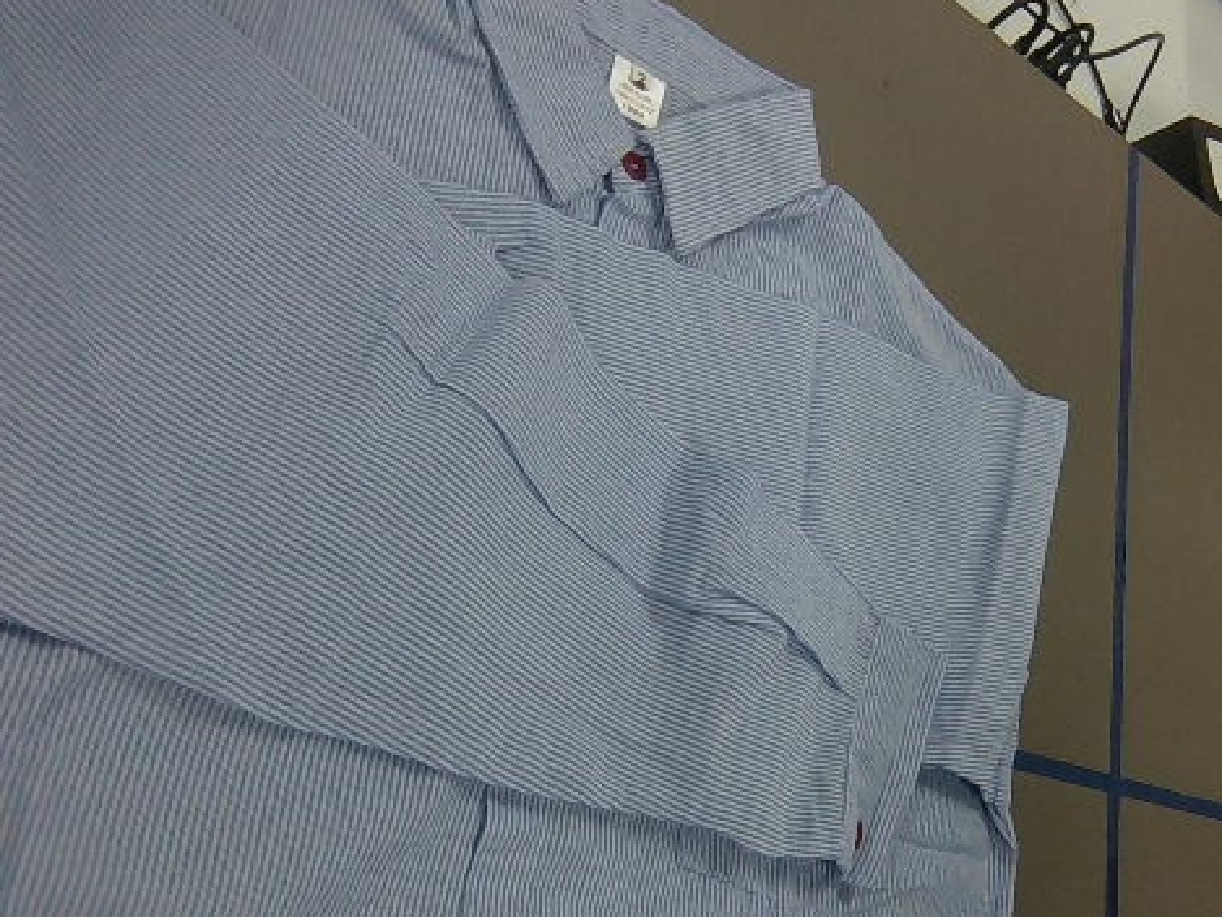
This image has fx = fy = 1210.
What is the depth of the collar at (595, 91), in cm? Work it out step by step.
Physical size ≈ 15.0 cm
Endpoints: (472, 12), (777, 208)
Size in pixels = √((777 − 472)² + (208 − 12)²) = 363 px
Depth = focal length × physical size / size in pixels = 1210 × 15.0 / 363 = 50.0 cm
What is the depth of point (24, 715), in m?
0.330
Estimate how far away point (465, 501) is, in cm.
42.1
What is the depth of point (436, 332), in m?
0.420
